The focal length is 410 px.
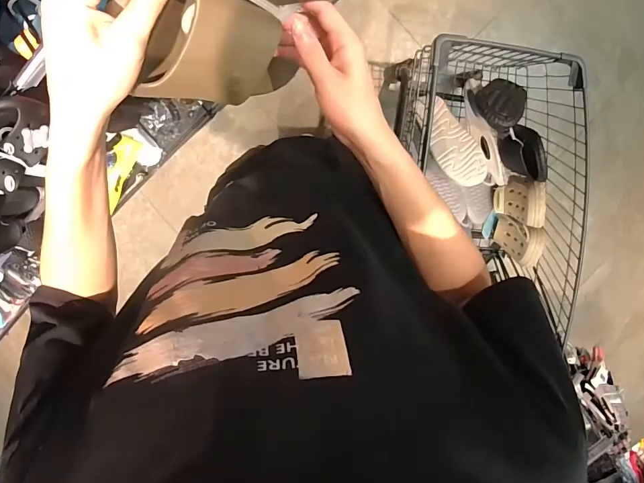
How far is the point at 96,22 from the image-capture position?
0.618ft

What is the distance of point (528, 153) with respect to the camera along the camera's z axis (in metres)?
0.809

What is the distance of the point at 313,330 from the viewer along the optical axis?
0.282 m

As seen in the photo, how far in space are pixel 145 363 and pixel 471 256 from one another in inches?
12.98

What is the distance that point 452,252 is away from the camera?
1.346ft

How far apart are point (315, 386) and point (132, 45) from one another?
9.12 inches

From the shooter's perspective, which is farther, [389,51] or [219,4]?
[389,51]

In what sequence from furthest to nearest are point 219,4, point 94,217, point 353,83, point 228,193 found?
point 228,193, point 353,83, point 94,217, point 219,4

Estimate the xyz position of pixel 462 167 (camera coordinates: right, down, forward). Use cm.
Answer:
(32.1, -15.6, 88.8)

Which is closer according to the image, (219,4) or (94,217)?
(219,4)

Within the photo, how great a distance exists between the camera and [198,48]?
0.275 metres

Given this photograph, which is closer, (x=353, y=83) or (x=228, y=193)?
(x=353, y=83)

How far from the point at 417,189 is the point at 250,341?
213mm

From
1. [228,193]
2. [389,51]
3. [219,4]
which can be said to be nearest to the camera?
[219,4]

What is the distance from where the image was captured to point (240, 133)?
149.8 centimetres

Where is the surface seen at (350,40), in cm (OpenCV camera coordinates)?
(3.0, -17.3, 33.1)

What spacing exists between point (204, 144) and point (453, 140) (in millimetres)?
970

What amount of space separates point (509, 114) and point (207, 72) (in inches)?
28.24

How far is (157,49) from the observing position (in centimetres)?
29.0

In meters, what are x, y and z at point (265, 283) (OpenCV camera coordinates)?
(-0.045, 0.035, 0.332)

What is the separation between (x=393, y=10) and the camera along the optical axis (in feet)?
4.317

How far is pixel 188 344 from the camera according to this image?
0.871ft

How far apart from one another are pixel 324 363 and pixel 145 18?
0.241m
